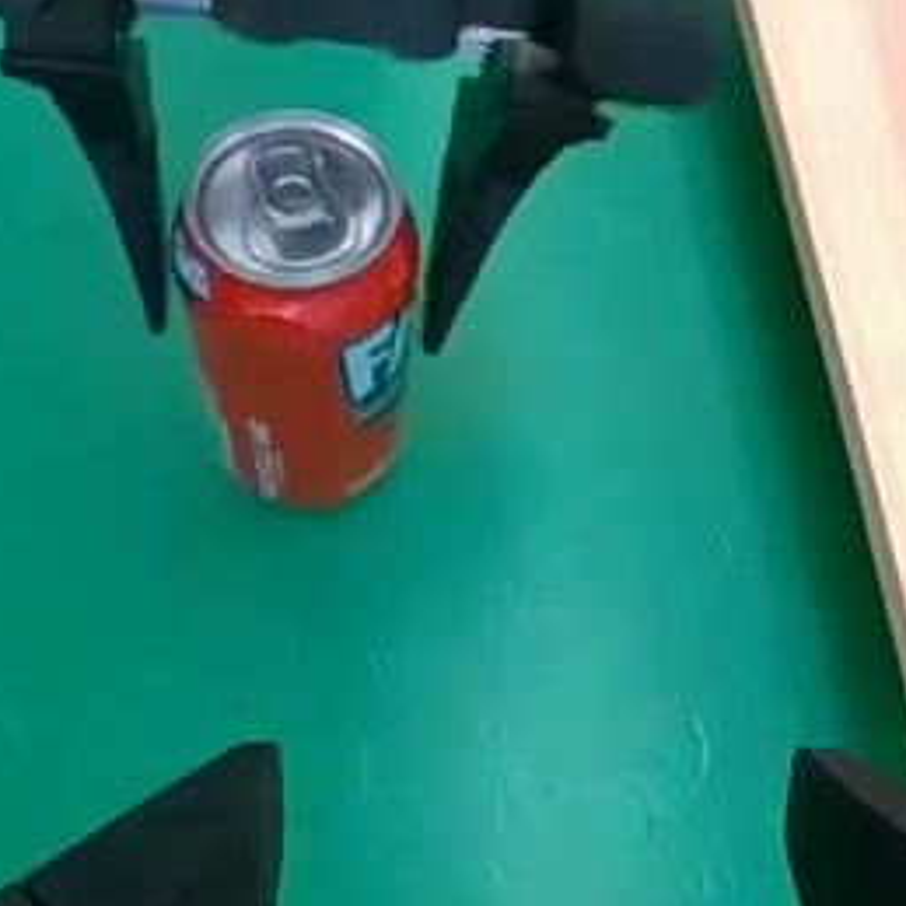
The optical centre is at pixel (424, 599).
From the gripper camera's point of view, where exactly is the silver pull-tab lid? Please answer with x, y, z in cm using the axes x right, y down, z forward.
[-3.7, -10.3, 28.9]

